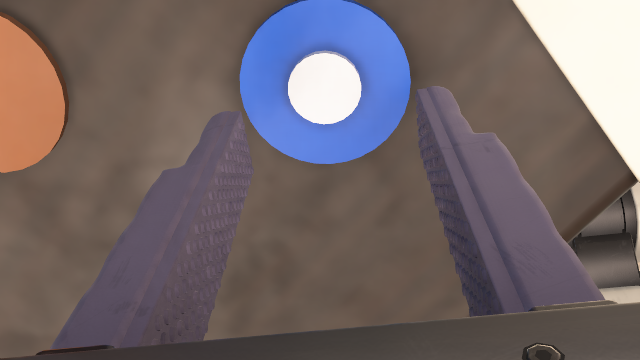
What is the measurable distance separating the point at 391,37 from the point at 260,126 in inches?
2.43

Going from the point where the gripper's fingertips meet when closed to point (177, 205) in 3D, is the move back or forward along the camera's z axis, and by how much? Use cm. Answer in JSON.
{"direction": "back", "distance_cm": 6.5}

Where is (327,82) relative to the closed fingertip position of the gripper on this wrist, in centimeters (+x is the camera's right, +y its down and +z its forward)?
(-0.1, -2.0, 1.7)

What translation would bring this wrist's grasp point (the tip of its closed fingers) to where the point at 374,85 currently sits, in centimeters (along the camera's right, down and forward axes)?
(1.7, -2.0, 2.1)

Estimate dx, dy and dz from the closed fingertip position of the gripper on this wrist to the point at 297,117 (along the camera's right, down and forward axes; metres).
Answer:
(-0.013, -0.008, 0.028)

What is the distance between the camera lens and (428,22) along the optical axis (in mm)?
223

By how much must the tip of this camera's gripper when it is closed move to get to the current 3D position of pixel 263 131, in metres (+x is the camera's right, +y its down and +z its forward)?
(-0.027, -0.003, 0.031)

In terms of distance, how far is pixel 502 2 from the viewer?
21.9 centimetres

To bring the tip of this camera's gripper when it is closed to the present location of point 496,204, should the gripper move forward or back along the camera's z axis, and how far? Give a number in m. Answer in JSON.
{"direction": "back", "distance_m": 0.085}

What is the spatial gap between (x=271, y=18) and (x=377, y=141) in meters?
0.06

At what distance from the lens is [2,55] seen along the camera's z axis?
0.23 meters

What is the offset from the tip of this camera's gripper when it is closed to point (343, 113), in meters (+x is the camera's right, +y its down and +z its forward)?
(0.005, -0.009, 0.022)

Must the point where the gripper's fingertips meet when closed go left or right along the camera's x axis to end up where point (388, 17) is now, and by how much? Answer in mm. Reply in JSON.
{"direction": "right", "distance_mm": 22}

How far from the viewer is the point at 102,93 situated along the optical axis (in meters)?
0.24

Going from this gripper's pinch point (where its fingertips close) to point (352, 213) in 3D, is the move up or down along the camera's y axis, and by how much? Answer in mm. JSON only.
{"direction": "down", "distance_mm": 32}

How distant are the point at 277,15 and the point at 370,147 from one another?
0.208ft

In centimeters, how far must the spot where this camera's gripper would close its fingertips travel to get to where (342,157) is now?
3.6

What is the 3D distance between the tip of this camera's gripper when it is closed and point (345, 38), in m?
0.04

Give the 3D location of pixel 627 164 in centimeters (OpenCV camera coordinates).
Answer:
(12.7, -0.6, 24.4)

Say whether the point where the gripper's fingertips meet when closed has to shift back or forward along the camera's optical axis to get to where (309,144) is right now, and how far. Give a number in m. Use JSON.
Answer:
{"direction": "forward", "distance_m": 0.033}
